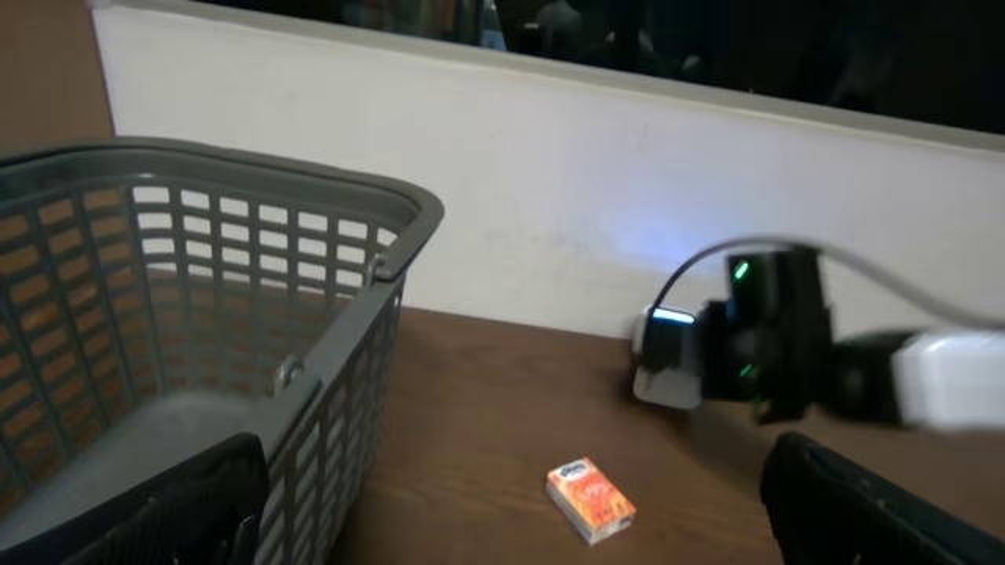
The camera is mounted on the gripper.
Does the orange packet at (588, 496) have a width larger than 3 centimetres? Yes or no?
Yes.

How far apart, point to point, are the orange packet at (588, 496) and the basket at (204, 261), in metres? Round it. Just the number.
0.41

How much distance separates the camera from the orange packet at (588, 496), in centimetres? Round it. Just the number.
49

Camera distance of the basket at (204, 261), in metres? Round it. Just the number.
0.45

